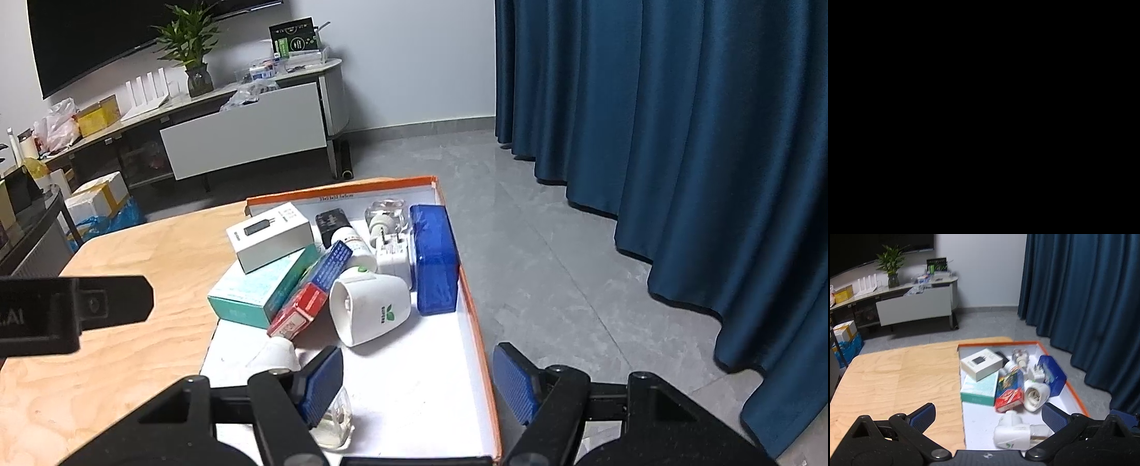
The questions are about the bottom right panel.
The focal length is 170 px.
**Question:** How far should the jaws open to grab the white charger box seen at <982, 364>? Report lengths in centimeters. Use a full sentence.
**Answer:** From the image, the width of the white charger box seen at <982, 364> is estimated at 7.9 cm.

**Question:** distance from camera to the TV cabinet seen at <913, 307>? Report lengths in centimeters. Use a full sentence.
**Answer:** In this image, the depth of the TV cabinet seen at <913, 307> is roughly 108.5 cm.

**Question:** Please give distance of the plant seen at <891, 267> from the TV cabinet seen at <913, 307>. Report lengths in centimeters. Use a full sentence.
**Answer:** In the real scene, the plant seen at <891, 267> and the TV cabinet seen at <913, 307> are separated by 46.7 cm, point to point.

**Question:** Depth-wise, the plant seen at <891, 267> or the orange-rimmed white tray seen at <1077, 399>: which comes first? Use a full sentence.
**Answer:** Comparing the plant seen at <891, 267> with the orange-rimmed white tray seen at <1077, 399>, the nearer to the camera is the orange-rimmed white tray.

